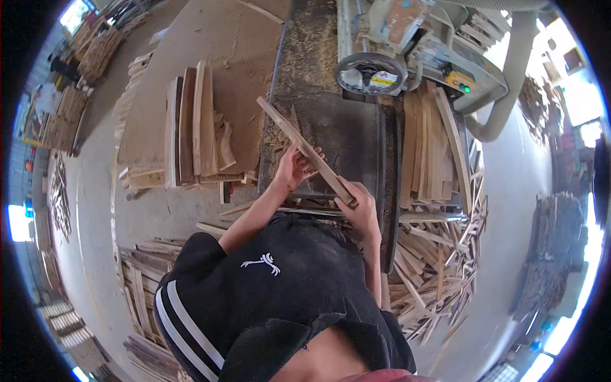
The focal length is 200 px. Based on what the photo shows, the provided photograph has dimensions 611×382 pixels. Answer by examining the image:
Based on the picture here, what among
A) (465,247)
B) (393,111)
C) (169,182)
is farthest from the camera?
(465,247)

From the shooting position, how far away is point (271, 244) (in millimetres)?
298

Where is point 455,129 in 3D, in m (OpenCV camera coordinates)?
(0.551, -0.206, 0.571)

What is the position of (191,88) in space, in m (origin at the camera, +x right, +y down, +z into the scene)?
(-0.460, -0.370, 0.594)

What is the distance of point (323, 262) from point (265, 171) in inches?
16.22

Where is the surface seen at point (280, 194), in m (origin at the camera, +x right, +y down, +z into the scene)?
(-0.073, 0.026, 0.476)

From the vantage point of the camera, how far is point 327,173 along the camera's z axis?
0.527 meters

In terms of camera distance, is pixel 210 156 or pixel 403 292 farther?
pixel 403 292

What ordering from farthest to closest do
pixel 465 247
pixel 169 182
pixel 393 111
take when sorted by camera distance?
pixel 465 247 → pixel 393 111 → pixel 169 182

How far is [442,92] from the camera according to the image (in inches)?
21.63

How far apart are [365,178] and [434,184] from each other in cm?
25.4

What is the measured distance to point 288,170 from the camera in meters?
0.498

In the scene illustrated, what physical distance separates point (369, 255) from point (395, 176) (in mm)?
318

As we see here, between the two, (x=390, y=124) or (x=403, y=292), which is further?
(x=403, y=292)

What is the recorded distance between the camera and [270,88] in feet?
2.167

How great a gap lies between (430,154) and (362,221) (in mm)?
383

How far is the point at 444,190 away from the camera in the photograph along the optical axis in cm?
59.2

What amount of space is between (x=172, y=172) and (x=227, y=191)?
0.710 m

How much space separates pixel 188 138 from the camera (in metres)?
0.581

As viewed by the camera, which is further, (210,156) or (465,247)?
(465,247)

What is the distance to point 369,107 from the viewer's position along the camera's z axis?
668 millimetres

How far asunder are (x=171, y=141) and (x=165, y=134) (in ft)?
0.212

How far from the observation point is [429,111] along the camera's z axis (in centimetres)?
60.7
